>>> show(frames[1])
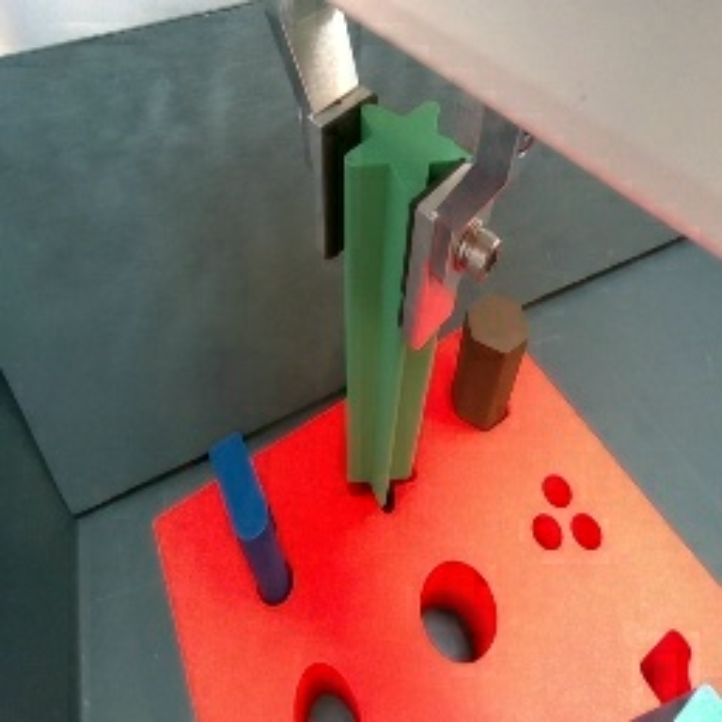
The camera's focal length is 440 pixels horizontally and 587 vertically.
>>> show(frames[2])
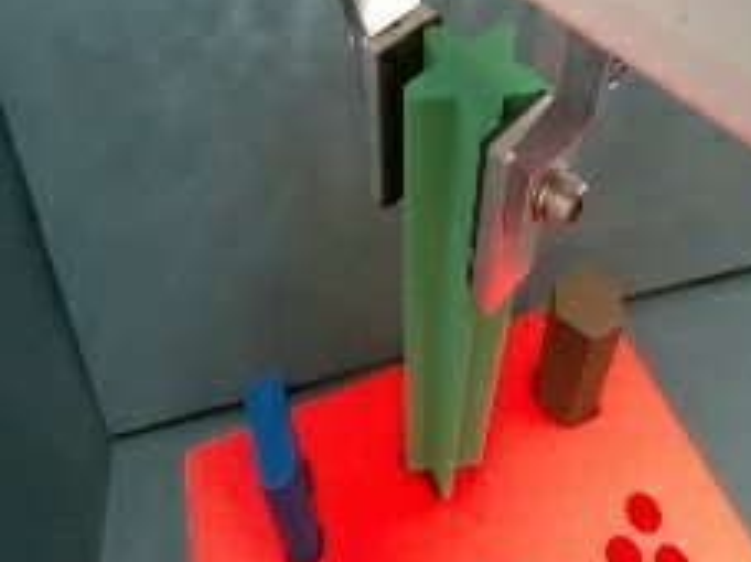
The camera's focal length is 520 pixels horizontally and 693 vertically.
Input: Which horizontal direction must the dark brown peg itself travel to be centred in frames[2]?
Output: left
